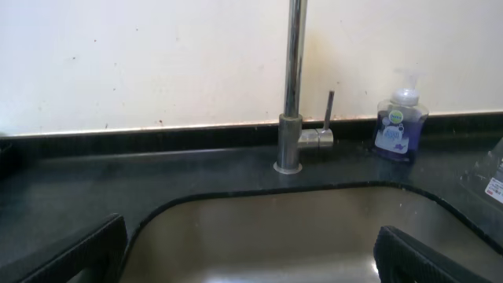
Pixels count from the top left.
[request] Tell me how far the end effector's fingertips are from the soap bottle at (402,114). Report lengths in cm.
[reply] 42.5
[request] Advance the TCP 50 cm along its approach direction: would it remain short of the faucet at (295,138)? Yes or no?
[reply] No
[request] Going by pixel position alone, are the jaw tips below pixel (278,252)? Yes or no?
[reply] No
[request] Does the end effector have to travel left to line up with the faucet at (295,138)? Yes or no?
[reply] No
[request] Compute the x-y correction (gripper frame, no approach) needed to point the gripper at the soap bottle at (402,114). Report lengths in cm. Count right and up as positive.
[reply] 24.9, -8.6
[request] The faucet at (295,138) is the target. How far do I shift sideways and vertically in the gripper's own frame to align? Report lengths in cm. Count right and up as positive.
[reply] 6.6, -11.0
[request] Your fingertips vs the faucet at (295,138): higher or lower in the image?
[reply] Lower
